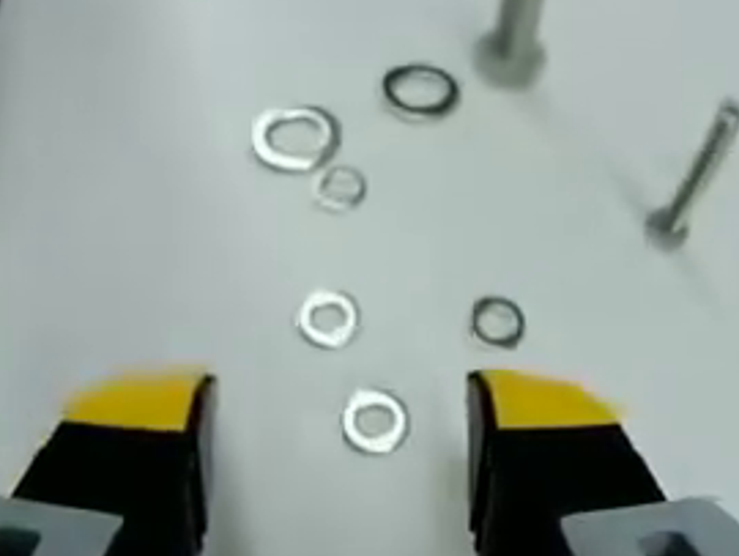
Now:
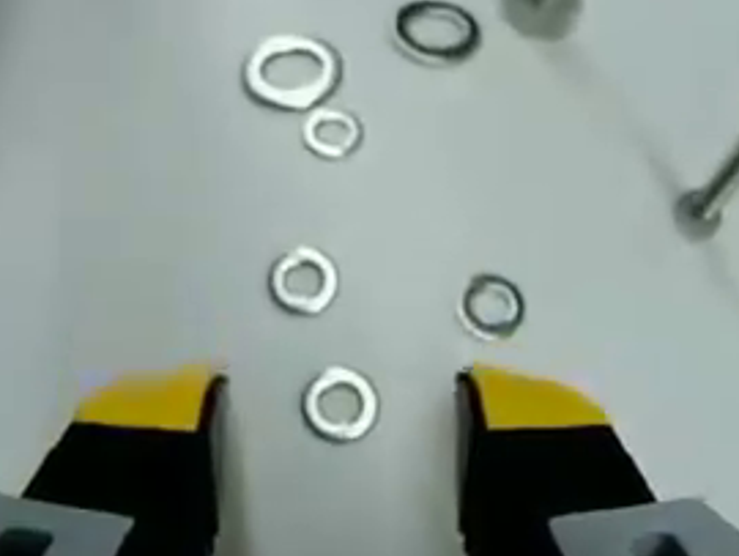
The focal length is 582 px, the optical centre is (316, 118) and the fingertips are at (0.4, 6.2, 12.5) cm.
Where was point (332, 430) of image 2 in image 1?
[367, 445]
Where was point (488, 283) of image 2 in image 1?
[491, 304]
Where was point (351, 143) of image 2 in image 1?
[355, 196]
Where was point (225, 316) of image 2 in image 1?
[260, 355]
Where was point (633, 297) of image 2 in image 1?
[618, 305]
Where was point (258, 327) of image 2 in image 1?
[290, 362]
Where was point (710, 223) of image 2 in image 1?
[678, 235]
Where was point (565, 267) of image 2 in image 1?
[557, 286]
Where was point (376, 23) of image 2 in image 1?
[365, 88]
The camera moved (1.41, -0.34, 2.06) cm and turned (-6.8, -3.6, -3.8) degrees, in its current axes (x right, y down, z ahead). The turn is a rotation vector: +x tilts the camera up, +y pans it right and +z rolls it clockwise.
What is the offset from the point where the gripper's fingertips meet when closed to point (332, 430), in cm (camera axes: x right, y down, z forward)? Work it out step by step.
Match in image 1: (367, 445)
Lens distortion: too large to triangulate
Depth by eye: about 12.6 cm
Right of the camera: about 0.4 cm
Down from the camera: about 7.5 cm
From the fingertips = (right, down, depth) - fingertips = (0.4, 7.5, 12.6) - (0.4, 6.2, 12.5) = (0.0, 1.3, 0.1) cm
Between the fingers? maybe
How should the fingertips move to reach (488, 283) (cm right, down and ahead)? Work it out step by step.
Match in image 1: (491, 304)
Lens distortion: too large to triangulate
Depth by eye: about 14.9 cm
Right of the camera: about 4.7 cm
Down from the camera: about 4.5 cm
From the fingertips = (right, down, depth) - fingertips = (4.7, 4.5, 14.9) - (0.4, 6.2, 12.5) = (4.3, -1.7, 2.4) cm
Between the fingers? no
